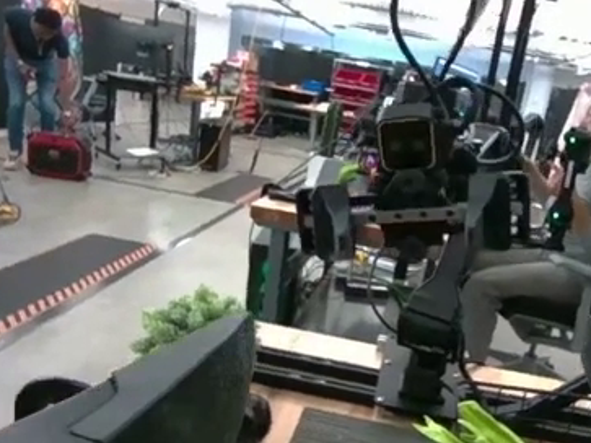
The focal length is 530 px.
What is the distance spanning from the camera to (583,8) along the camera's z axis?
421.8 cm

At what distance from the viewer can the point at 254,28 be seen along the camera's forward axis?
5447mm

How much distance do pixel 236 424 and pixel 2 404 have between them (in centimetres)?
231.2

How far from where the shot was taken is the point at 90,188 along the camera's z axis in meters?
5.202

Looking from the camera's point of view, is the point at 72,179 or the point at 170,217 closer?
the point at 170,217

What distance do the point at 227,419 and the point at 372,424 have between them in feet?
2.049

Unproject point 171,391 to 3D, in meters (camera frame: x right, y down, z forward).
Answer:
(-0.016, 0.023, 0.074)

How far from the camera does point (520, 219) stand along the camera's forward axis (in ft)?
1.328

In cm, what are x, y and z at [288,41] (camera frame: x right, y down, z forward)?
(-4.1, -178.6, 540.9)

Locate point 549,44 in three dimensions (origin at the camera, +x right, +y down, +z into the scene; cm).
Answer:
(219.4, -154.0, 433.3)

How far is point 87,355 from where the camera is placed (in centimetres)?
243.1

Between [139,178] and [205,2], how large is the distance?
185.4 cm

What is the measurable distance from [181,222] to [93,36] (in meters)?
2.339

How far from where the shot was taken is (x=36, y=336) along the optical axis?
8.424 feet

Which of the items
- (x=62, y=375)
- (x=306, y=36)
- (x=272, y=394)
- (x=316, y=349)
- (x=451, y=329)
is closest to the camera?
(x=451, y=329)

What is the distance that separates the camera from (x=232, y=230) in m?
4.373

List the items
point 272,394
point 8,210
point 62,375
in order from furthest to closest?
1. point 8,210
2. point 62,375
3. point 272,394

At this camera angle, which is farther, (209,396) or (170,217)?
(170,217)

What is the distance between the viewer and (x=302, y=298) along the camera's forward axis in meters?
2.559

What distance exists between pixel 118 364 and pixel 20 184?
10.373ft

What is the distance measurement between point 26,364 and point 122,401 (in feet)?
8.436

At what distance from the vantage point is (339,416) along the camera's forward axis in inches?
26.72

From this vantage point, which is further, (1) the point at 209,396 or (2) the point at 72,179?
(2) the point at 72,179
